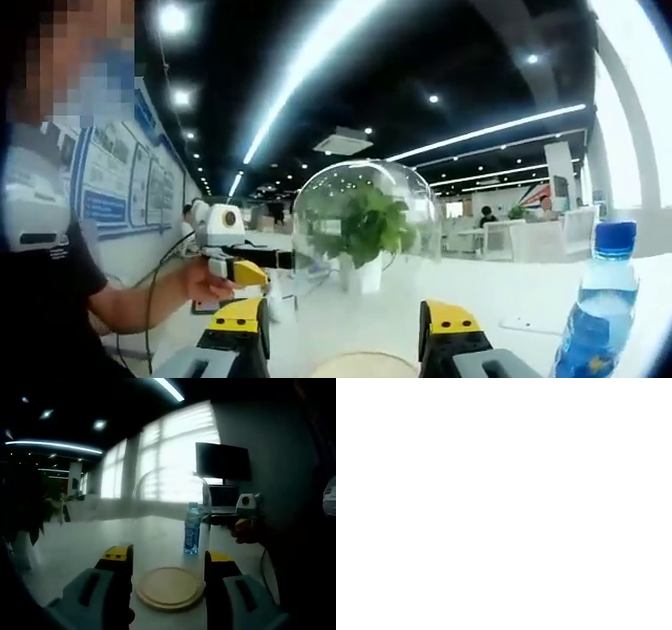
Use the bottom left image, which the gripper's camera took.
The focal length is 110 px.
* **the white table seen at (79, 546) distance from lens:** 13.4 inches
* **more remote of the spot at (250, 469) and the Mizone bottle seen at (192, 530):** The spot at (250, 469)
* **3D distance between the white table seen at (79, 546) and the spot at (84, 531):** 10.0 inches
